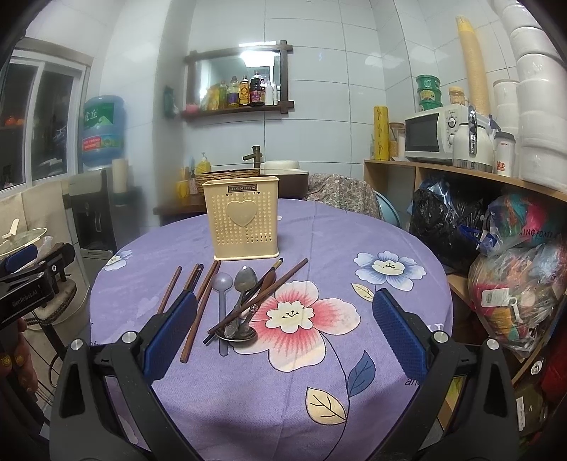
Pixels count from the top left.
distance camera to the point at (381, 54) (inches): 46
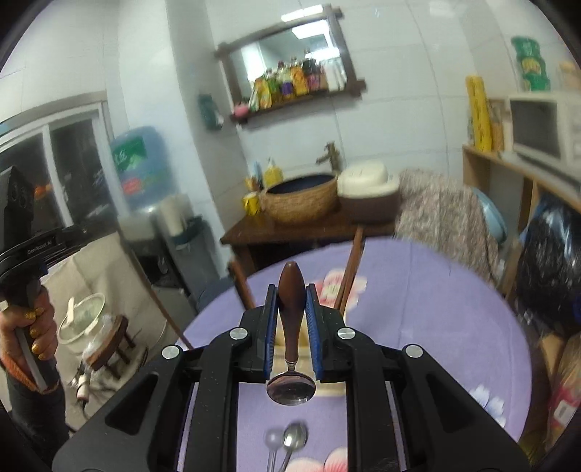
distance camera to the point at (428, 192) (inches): 27
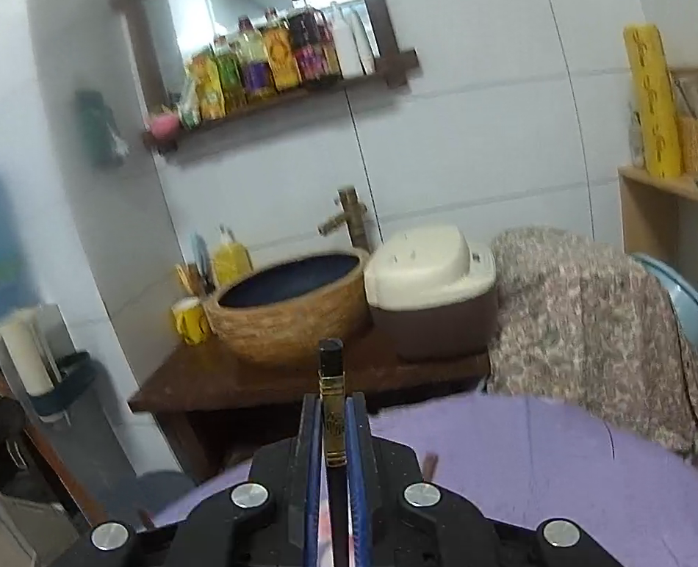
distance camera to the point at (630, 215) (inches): 42
